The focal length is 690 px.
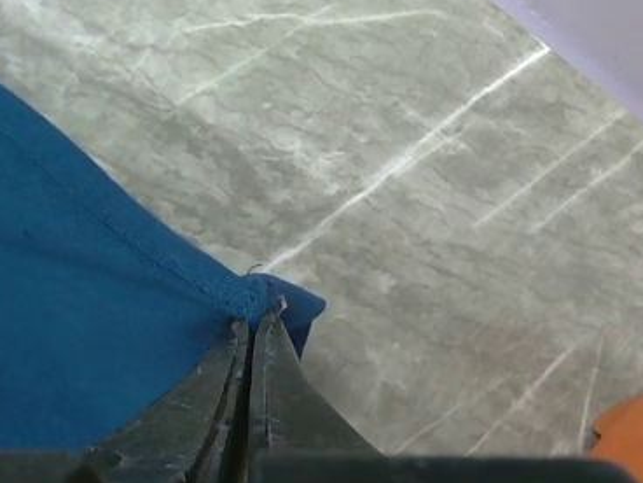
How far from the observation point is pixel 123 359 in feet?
0.854

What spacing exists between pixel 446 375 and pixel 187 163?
0.141 m

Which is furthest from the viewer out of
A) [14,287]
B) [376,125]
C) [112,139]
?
[376,125]

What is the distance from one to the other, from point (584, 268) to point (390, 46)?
130 millimetres

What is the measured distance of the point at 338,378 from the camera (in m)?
0.286

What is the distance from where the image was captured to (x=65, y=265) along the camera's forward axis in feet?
0.846

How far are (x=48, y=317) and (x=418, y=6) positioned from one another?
204mm

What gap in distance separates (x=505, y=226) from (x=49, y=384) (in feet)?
0.659

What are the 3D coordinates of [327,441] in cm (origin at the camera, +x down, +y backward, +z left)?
(2.4, -8.2, -0.1)

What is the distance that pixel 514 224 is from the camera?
307 millimetres

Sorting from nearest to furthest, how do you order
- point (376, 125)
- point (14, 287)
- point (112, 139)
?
point (14, 287), point (112, 139), point (376, 125)

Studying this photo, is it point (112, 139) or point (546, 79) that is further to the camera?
point (546, 79)

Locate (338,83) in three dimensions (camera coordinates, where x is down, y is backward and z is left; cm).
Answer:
(-6.8, -29.7, -0.7)

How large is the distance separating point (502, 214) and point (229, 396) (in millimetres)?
229

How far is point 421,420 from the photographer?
29.2 cm

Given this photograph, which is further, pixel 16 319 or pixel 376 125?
pixel 376 125

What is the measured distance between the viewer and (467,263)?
0.988ft

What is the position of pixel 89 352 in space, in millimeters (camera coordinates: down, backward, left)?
(43, -259, 89)

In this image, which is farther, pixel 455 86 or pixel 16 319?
pixel 455 86

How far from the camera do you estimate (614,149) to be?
31.9 centimetres

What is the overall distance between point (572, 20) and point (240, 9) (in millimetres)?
150

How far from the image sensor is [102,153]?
0.275 metres

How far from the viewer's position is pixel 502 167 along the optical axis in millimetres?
308
